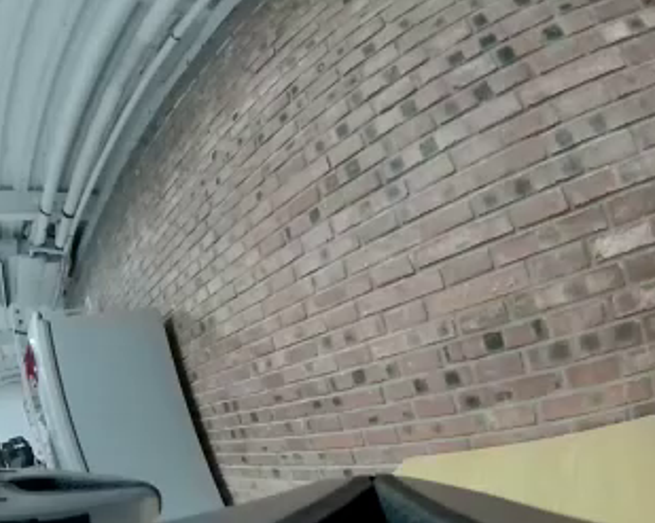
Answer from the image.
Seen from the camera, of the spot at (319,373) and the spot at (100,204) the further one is the spot at (100,204).
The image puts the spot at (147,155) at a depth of 177.1 cm.
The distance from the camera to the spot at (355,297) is 85.0 cm.
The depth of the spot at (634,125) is 45.3 cm.
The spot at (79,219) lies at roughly 241.7 cm from the camera.
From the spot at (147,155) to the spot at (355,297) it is 162.1 cm.
